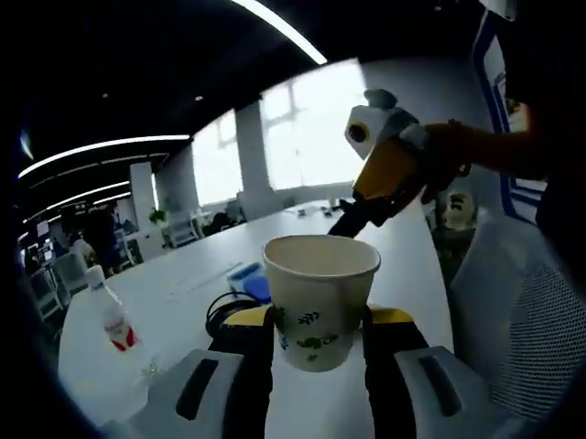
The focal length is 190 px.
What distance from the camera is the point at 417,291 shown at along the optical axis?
309mm

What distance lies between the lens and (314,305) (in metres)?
0.084

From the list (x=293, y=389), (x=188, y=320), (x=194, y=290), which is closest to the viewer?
(x=293, y=389)

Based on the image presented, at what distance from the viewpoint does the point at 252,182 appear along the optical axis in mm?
3140

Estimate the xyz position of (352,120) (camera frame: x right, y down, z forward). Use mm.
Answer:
(44, -118, 193)

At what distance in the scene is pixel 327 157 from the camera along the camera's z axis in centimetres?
247.7

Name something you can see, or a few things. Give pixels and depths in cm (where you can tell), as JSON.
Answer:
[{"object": "blue packet", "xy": [247, 279], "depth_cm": 43.9}, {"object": "white table", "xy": [403, 265], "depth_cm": 41.6}, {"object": "coiled black cable", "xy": [222, 311]}]

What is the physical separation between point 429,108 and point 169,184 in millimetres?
6361

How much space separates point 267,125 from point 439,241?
2.825 m

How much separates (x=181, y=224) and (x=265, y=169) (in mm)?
1728

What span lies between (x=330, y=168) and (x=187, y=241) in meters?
2.638

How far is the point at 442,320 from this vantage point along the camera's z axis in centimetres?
21.7

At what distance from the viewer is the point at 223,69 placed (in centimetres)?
193.8

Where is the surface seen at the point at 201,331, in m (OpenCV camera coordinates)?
(-0.198, 0.191, 0.268)

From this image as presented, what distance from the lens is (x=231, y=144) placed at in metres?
3.217

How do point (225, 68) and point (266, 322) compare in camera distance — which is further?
point (225, 68)

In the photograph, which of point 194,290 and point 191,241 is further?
point 191,241

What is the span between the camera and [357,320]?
0.097 metres
